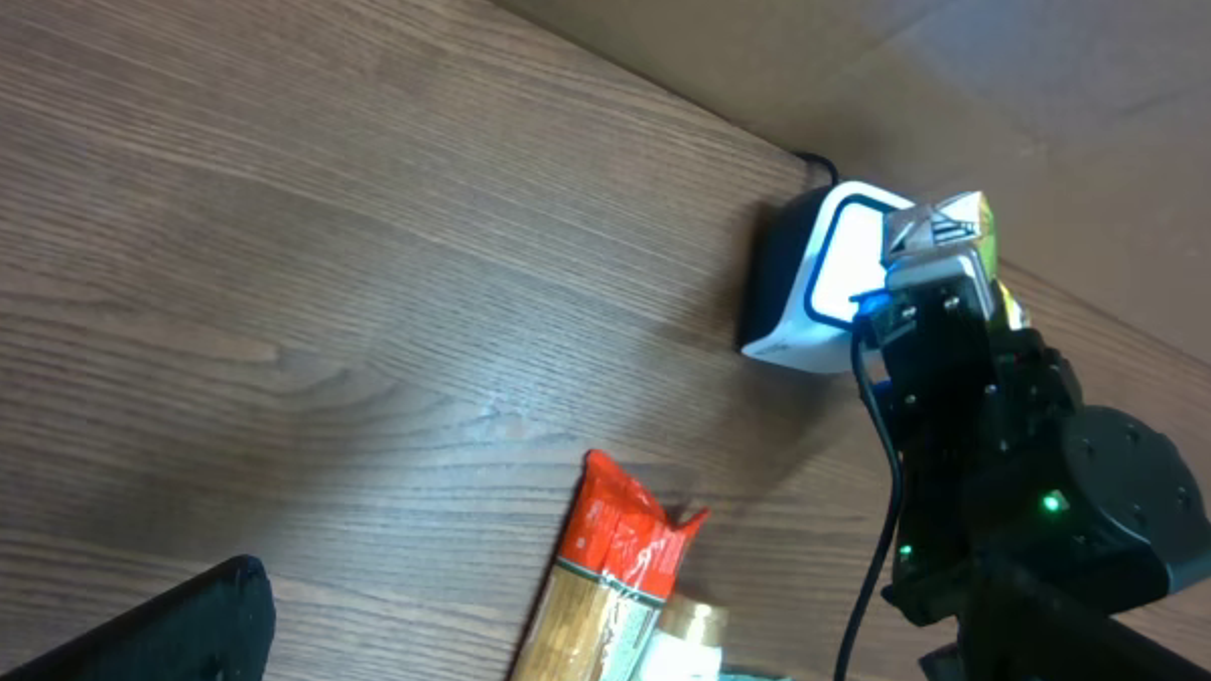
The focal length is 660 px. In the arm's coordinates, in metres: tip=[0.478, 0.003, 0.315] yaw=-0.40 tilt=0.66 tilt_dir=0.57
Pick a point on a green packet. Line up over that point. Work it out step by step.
Green packet: at (960, 226)
Where the gripper would land: (387, 452)
Offset right in the picture ≈ 0.264 m
Offset up in the picture ≈ 0.123 m
Picture right, in the arm's axes = (cos(yaw), sin(yaw)) = (cos(-0.40), sin(-0.40)) = (0.921, -0.389)
Picture up, in the arm's axes = (-sin(yaw), cos(yaw)) = (0.389, 0.921)
Move = offset right × picture right + offset up × picture up = 0.264 × (0.921, -0.389) + 0.123 × (0.389, 0.921) = (0.291, 0.011) m
Goal = tip + move = (0.478, 0.003) + (0.291, 0.011) = (0.769, 0.014) m
Length of the move = √(0.291² + 0.011²) = 0.291 m
Lined up to begin with (within 0.02 m)? 0.291 ≥ 0.02, so no
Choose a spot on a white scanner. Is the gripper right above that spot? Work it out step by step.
White scanner: at (815, 285)
Where the gripper would land: (387, 452)
Offset right in the picture ≈ 0.256 m
Offset up in the picture ≈ 0.108 m
Picture right, in the arm's axes = (cos(yaw), sin(yaw)) = (cos(-0.40), sin(-0.40)) = (0.921, -0.389)
Picture up, in the arm's axes = (-sin(yaw), cos(yaw)) = (0.389, 0.921)
Move = offset right × picture right + offset up × picture up = 0.256 × (0.921, -0.389) + 0.108 × (0.389, 0.921) = (0.278, 0.000) m
Goal = tip + move = (0.478, 0.003) + (0.278, 0.000) = (0.756, 0.003) m
Length of the move = √(0.278² + 0.000²) = 0.278 m
Lined up (within 0.02 m)? 0.278 ≥ 0.02, so no
